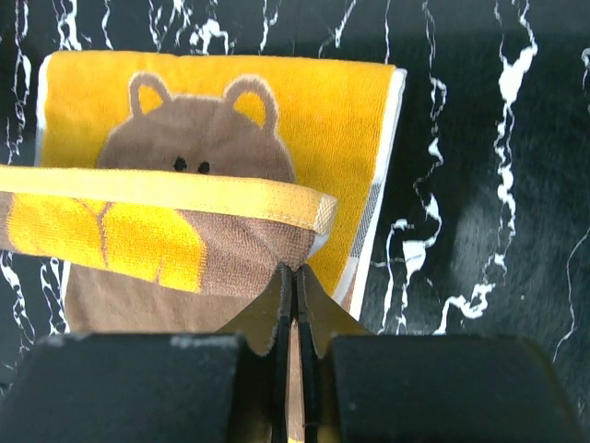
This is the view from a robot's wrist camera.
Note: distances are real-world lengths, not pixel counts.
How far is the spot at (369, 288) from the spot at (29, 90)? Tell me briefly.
Looks like 32.6 centimetres.
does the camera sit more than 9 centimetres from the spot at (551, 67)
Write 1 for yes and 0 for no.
1
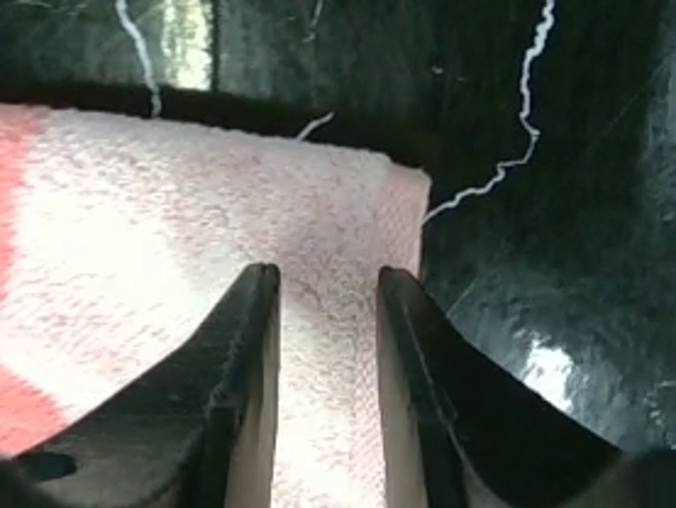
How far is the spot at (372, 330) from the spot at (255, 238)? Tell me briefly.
Looks like 2.7 centimetres.
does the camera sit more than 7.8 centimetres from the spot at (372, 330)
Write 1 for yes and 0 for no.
1
